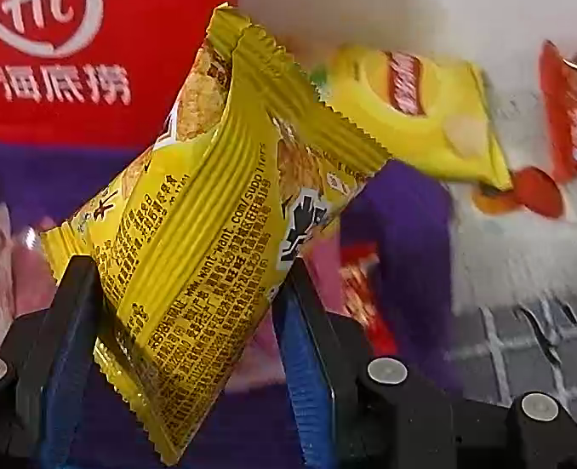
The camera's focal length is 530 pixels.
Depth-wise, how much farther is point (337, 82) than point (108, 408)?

Approx. 9.6 cm

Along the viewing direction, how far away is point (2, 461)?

Approx. 6.3 cm

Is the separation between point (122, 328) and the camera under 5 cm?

No

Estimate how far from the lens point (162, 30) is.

Approx. 26.7 cm

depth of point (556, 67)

Approx. 39.6 cm

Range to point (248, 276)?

Approx. 9.6 cm

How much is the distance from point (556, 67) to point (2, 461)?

Approx. 46.2 cm

